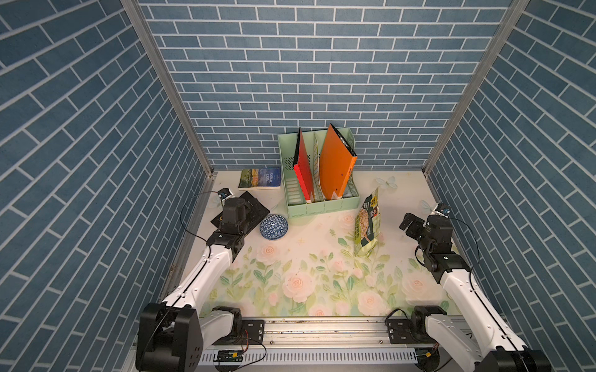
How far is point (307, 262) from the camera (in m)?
0.91
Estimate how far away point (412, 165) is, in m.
1.26
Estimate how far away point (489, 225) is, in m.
0.84
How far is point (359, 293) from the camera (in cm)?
83.7
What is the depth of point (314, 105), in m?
0.98
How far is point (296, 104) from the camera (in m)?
0.97
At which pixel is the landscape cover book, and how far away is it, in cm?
(250, 179), 118.0 cm
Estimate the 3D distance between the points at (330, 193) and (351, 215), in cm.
14.1
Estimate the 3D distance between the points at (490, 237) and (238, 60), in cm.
113.6
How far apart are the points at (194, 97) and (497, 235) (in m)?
1.27
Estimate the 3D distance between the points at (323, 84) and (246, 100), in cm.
32.9
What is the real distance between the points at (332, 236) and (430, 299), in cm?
41.8
